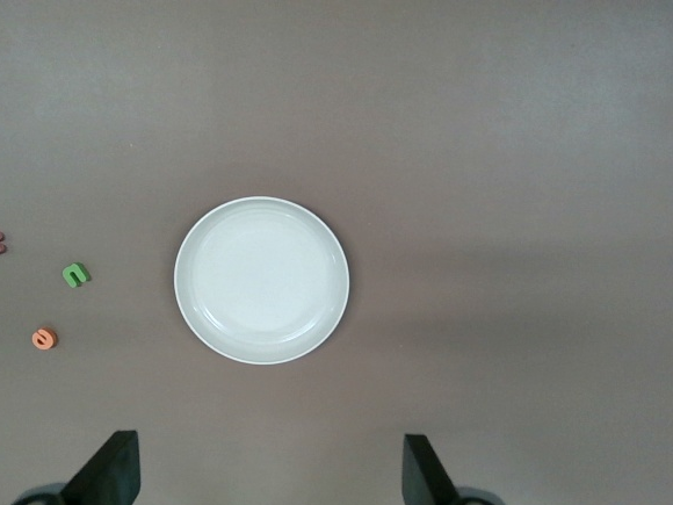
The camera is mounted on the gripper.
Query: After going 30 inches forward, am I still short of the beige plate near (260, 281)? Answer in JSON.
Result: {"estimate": false}
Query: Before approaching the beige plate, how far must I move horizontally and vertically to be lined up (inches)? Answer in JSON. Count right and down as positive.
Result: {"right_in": -1.5, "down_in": -0.6}
